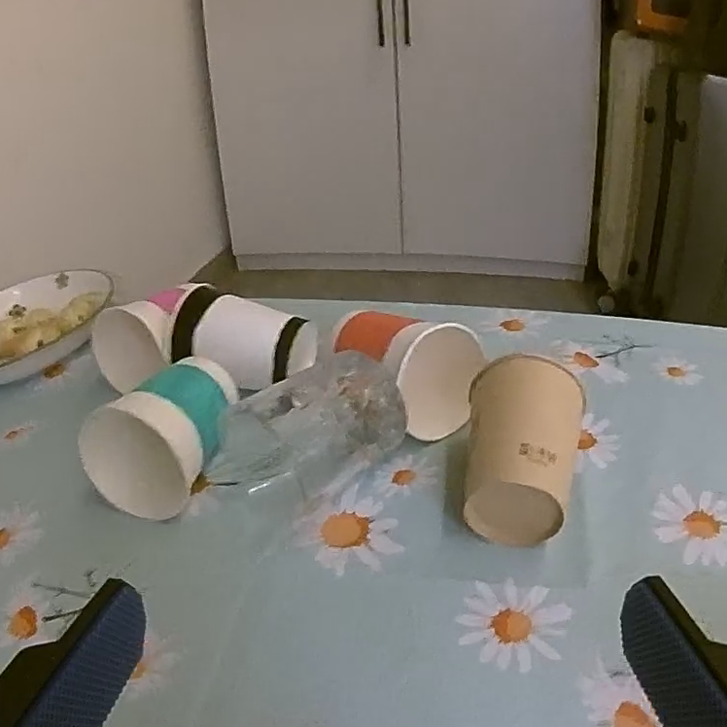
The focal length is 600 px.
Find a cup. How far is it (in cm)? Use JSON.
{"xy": [529, 401], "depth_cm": 30.4}
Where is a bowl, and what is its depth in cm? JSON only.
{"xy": [53, 292], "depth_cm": 57.4}
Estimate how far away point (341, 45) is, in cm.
127.2
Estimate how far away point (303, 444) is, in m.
0.29
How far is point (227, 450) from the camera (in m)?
0.38
